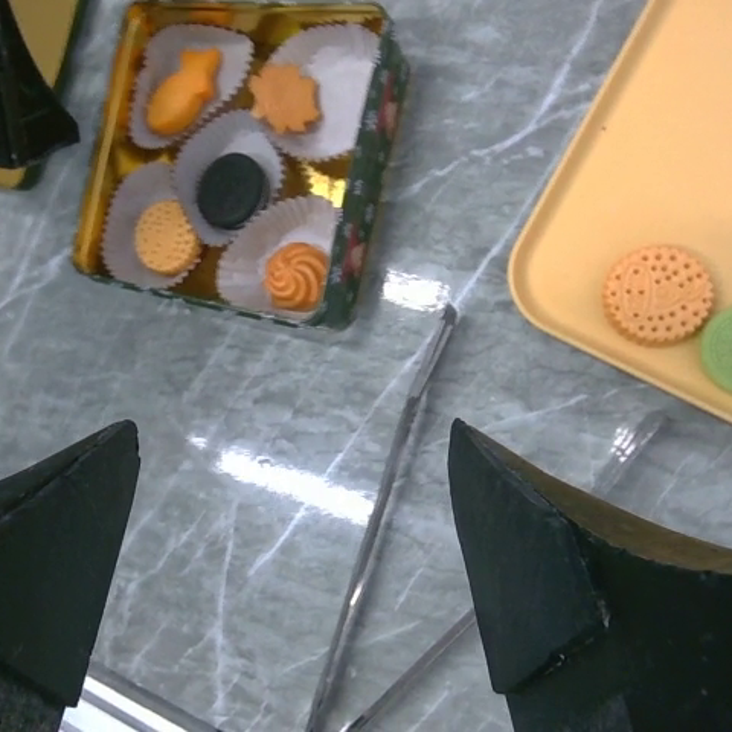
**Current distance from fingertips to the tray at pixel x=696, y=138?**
277 millimetres, roughly.

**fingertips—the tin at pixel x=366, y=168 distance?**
About 214 millimetres.

